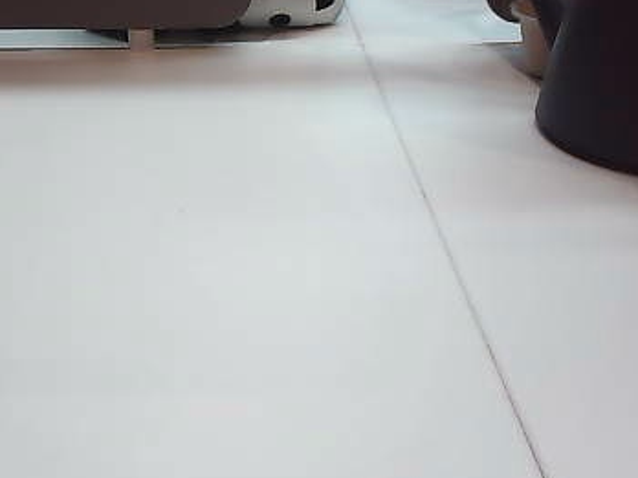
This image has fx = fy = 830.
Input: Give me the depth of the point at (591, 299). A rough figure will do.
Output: Looks like 41 cm.
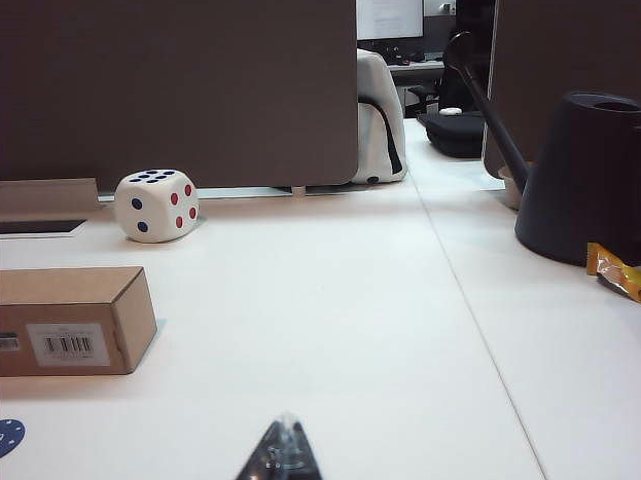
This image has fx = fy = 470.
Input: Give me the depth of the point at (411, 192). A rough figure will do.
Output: Looks like 77 cm.
